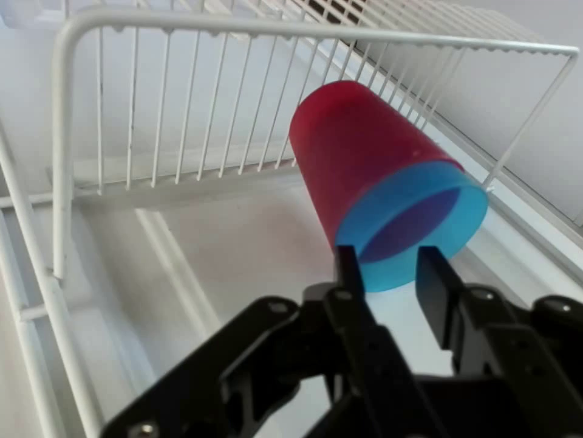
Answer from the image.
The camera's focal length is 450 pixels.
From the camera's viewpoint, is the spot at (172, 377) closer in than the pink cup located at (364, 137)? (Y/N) Y
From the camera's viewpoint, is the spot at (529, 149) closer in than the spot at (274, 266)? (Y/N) N
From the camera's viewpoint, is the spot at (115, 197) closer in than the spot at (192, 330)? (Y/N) N
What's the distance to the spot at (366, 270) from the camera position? Estimated at 21.6 cm.
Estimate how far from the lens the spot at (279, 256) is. I'd say 24.4 cm.
